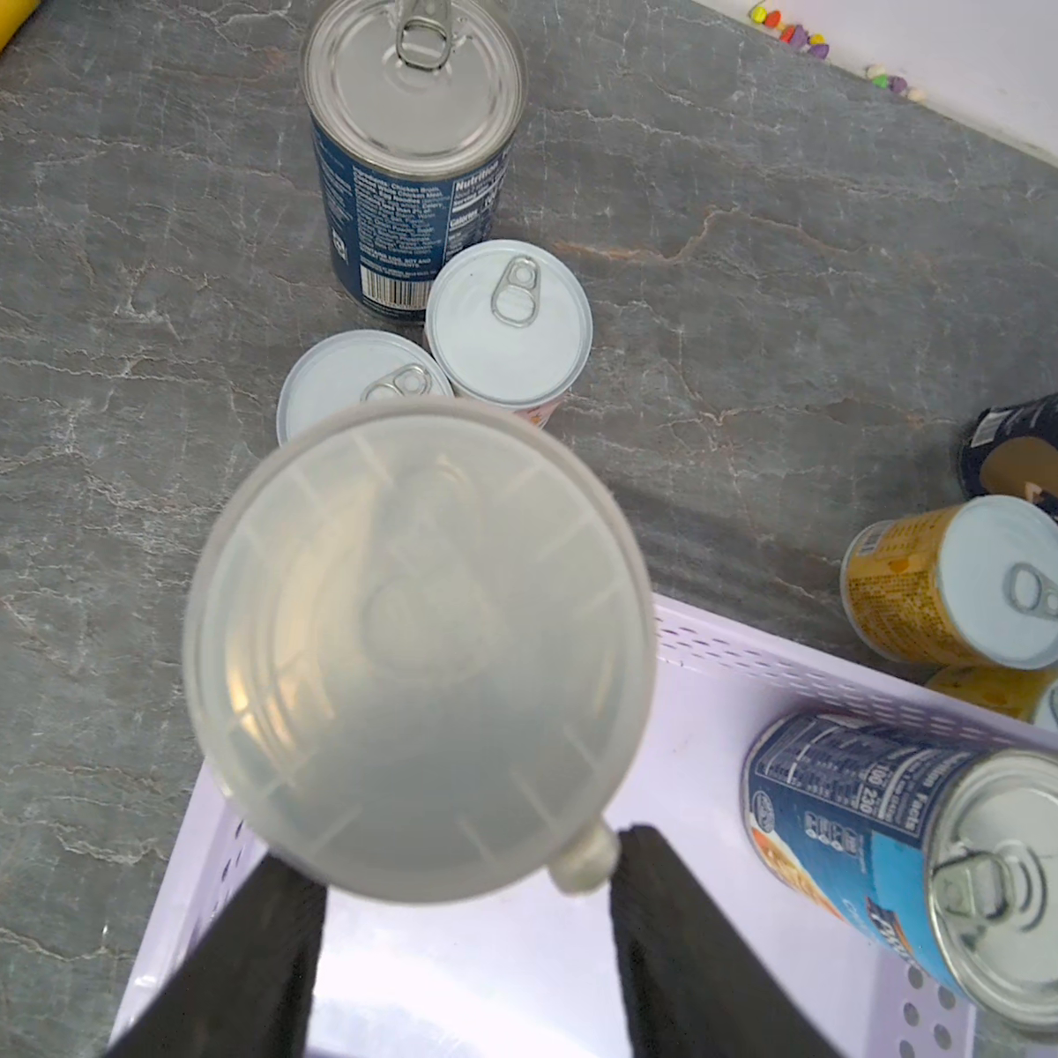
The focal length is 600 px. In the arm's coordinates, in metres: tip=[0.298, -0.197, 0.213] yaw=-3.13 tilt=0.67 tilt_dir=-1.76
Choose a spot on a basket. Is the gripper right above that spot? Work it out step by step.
Basket: pixel (489, 975)
Where the gripper would land: (459, 857)
Offset right in the picture ≈ 0.046 m
Offset up in the picture ≈ -0.112 m
Picture right, in the arm's axes = (cos(yaw), sin(yaw)) = (cos(-3.13), sin(-3.13)) = (-1.000, -0.012)
Picture up, in the arm's axes = (-sin(yaw), cos(yaw)) = (0.012, -1.000)
Move = offset right × picture right + offset up × picture up = 0.046 × (-1.000, -0.012) + (-0.112) × (0.012, -1.000) = (-0.047, 0.111) m
Target = tip + move = (0.298, -0.197) + (-0.047, 0.111) = (0.251, -0.086) m
Length of the move = √((-0.047)² + 0.111²) = 0.121 m
Lined up (within 0.02 m)? 0.121 ≥ 0.02, so no
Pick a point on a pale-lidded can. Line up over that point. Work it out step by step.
Pale-lidded can: pixel (977, 853)
Where the gripper would land: (459, 857)
Offset right in the picture ≈ 0.191 m
Offset up in the picture ≈ -0.035 m
Picture right, in the arm's axes = (cos(yaw), sin(yaw)) = (cos(-3.13), sin(-3.13)) = (-1.000, -0.012)
Picture up, in the arm's axes = (-sin(yaw), cos(yaw)) = (0.012, -1.000)
Move = offset right × picture right + offset up × picture up = 0.191 × (-1.000, -0.012) + (-0.035) × (0.012, -1.000) = (-0.191, 0.033) m
Target = tip + move = (0.298, -0.197) + (-0.191, 0.033) = (0.107, -0.164) m
Length of the move = √((-0.191)² + 0.033²) = 0.194 m
Already lined up (within 0.02 m)? 0.194 ≥ 0.02, so no
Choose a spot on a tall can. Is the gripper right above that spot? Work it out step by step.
Tall can: pixel (413, 68)
Where the gripper would land: (459, 857)
Offset right in the picture ≈ -0.003 m
Offset up in the picture ≈ 0.231 m
Picture right, in the arm's axes = (cos(yaw), sin(yaw)) = (cos(-3.13), sin(-3.13)) = (-1.000, -0.012)
Picture up, in the arm's axes = (-sin(yaw), cos(yaw)) = (0.012, -1.000)
Move = offset right × picture right + offset up × picture up = -0.003 × (-1.000, -0.012) + 0.231 × (0.012, -1.000) = (0.006, -0.231) m
Target = tip + move = (0.298, -0.197) + (0.006, -0.231) = (0.304, -0.428) m
Length of the move = √(0.006² + (-0.231)²) = 0.231 m
Lined up (within 0.02 m)? 0.231 ≥ 0.02, so no
